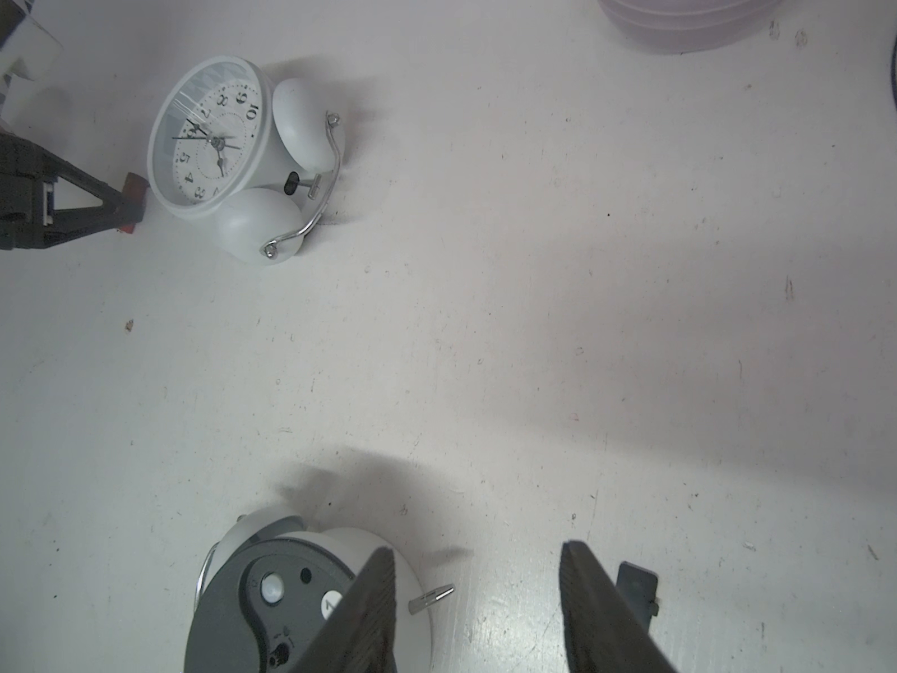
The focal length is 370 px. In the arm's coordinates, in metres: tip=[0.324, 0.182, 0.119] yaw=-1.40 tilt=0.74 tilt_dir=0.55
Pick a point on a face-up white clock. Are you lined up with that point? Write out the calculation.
Face-up white clock: at (216, 138)
Going straight down, the gripper lands at: (518, 502)
Gap right in the image ≈ -0.179 m
Gap up in the image ≈ 0.203 m
Image right, in the arm's axes = (cos(yaw), sin(yaw)) = (cos(-1.40), sin(-1.40)) = (0.170, -0.985)
Image up, in the arm's axes = (-sin(yaw), cos(yaw)) = (0.985, 0.170)
Move = gap right × image right + gap up × image up = -0.179 × (0.170, -0.985) + 0.203 × (0.985, 0.170) = (0.170, 0.211) m
Goal = tip + move = (0.324, 0.182) + (0.170, 0.211) = (0.494, 0.393) m
Length of the move = √(0.170² + 0.211²) = 0.271 m
Lined up (within 0.02 m)? 0.271 ≥ 0.02, so no
